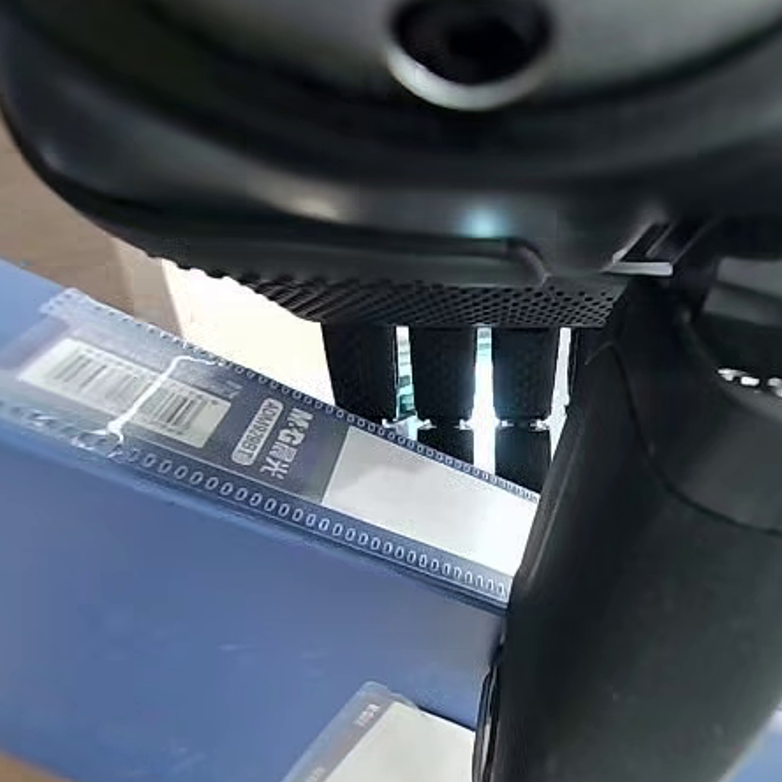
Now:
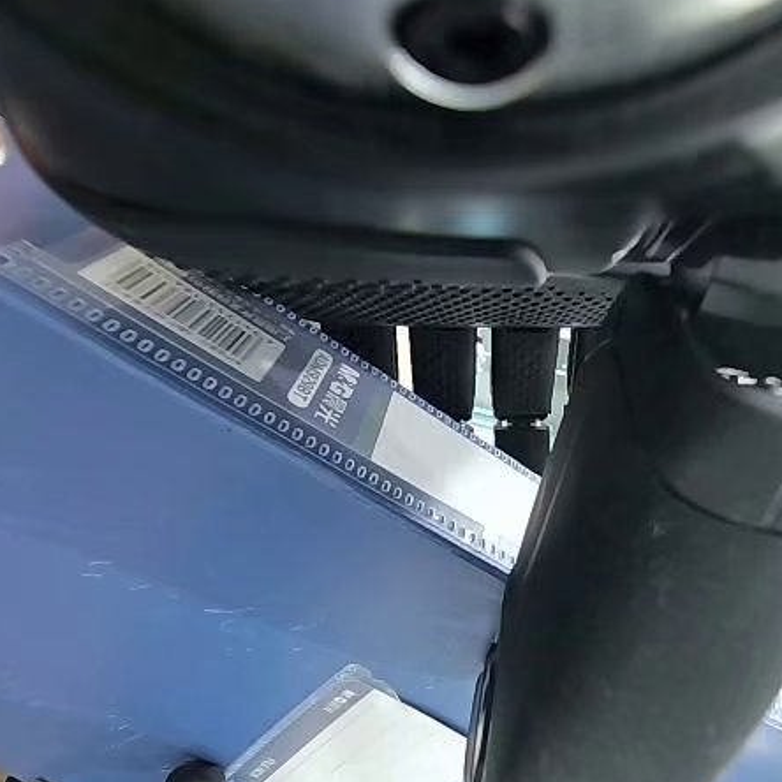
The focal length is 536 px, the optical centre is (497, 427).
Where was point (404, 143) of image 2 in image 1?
on the gripper
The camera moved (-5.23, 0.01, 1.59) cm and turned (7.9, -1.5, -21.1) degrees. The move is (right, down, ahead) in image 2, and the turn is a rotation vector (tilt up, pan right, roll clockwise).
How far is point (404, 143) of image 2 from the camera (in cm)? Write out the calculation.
In image 1: it moves with the camera, so can't triangulate
Estimated depth ~ 5.0 cm
